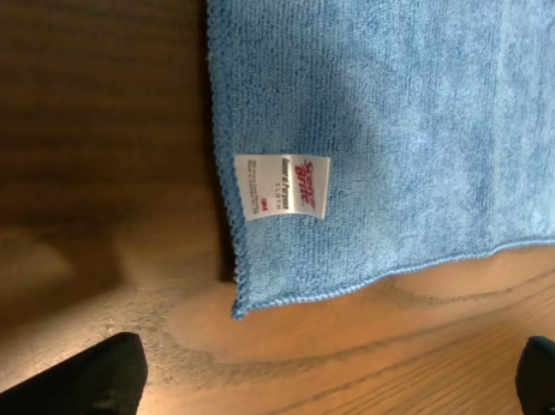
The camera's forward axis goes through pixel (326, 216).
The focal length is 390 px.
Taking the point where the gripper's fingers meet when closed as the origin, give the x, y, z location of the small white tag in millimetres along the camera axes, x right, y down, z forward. (-14, -47, 39)
